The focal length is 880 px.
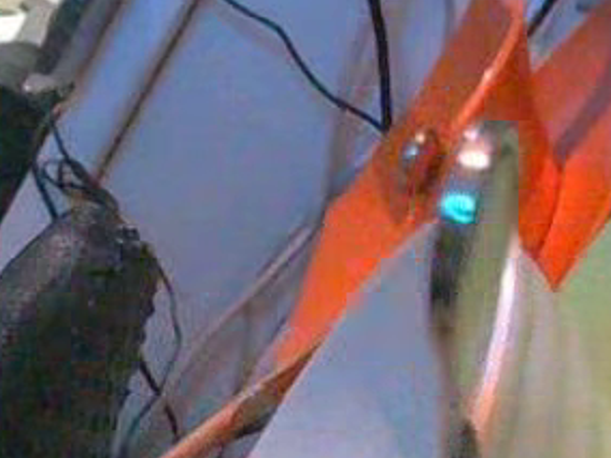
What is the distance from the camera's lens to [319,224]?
58.9cm

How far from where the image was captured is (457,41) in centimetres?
41.6

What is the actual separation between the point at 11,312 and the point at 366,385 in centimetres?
18.9

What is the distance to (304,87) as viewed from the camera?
0.568 m

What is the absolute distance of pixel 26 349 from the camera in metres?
0.074

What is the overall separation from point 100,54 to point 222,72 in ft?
0.263

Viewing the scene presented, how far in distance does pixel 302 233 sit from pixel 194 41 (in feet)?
0.473

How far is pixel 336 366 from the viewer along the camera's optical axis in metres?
0.265

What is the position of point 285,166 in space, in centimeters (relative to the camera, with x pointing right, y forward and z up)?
(-1.3, 58.4, 4.1)

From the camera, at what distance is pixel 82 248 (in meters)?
0.089

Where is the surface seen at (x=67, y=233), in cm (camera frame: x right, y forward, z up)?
(-2.4, 9.3, 0.0)

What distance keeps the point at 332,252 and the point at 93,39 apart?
0.222 m

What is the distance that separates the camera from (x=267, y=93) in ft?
1.881

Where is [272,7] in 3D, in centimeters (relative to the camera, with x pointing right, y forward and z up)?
(-2.1, 55.8, 14.1)

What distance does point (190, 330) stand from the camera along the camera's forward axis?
62.6 centimetres

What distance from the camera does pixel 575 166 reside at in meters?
0.345

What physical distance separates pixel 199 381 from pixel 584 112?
362 mm
